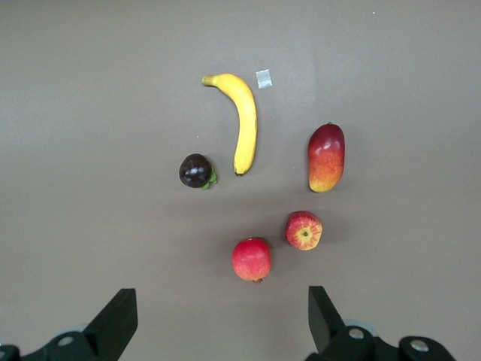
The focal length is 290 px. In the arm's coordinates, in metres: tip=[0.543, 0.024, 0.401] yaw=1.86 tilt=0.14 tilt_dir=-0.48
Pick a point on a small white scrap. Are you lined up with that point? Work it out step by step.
Small white scrap: at (264, 78)
Where the gripper would land: (258, 175)
Error right in the image ≈ 0.013 m
Error up in the image ≈ 0.179 m
Image right, in the arm's axes = (cos(yaw), sin(yaw)) = (cos(1.86), sin(1.86)) = (-0.285, 0.958)
Image up, in the arm's axes = (-sin(yaw), cos(yaw)) = (-0.958, -0.285)
Move = error right * image right + error up * image up = 0.013 * (-0.285, 0.958) + 0.179 * (-0.958, -0.285) = (-0.175, -0.039) m
Target = tip + move = (0.543, 0.024) + (-0.175, -0.039) = (0.368, -0.015) m
Distance to move = sqrt((-0.175)^2 + (-0.039)^2) = 0.179 m
Lined up (within 0.02 m)? 0.179 >= 0.02, so no
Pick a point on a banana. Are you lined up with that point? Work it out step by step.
Banana: at (245, 119)
Where the gripper would land: (258, 175)
Error right in the image ≈ -0.021 m
Error up in the image ≈ 0.105 m
Image right, in the arm's axes = (cos(yaw), sin(yaw)) = (cos(1.86), sin(1.86)) = (-0.285, 0.958)
Image up, in the arm's axes = (-sin(yaw), cos(yaw)) = (-0.958, -0.285)
Move = error right * image right + error up * image up = -0.021 * (-0.285, 0.958) + 0.105 * (-0.958, -0.285) = (-0.095, -0.050) m
Target = tip + move = (0.543, 0.024) + (-0.095, -0.050) = (0.448, -0.026) m
Distance to move = sqrt((-0.095)^2 + (-0.050)^2) = 0.107 m
Lined up (within 0.02 m)? 0.107 >= 0.02, so no
